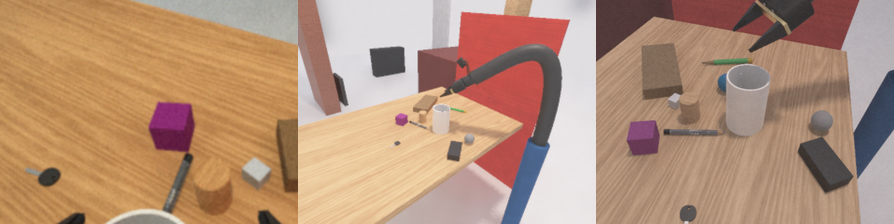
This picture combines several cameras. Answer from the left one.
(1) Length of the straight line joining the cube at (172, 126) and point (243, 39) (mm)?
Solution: 250mm
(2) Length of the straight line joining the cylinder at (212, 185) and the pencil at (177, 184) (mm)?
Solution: 67mm
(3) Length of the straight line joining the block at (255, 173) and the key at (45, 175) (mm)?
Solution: 247mm
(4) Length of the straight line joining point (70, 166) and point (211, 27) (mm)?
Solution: 340mm
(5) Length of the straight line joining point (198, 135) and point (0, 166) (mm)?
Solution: 250mm
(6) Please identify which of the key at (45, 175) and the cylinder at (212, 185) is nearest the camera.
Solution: The cylinder
